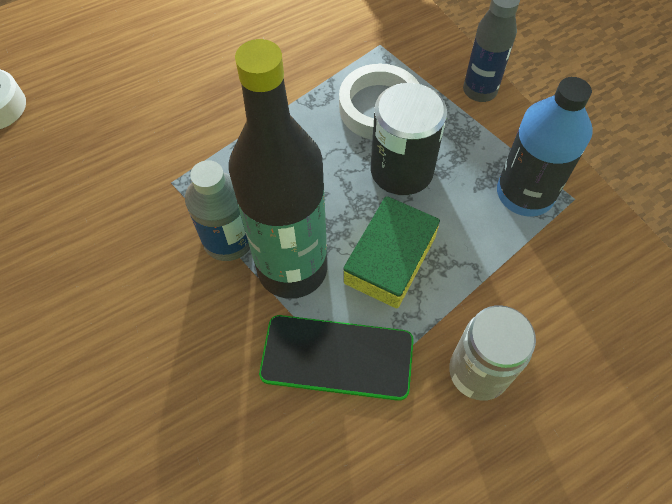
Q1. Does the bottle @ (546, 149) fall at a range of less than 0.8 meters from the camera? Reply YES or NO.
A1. YES

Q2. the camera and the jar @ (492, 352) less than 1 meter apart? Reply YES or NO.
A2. YES

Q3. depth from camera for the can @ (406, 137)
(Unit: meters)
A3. 0.606 meters

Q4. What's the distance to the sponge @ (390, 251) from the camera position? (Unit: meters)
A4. 0.625 meters

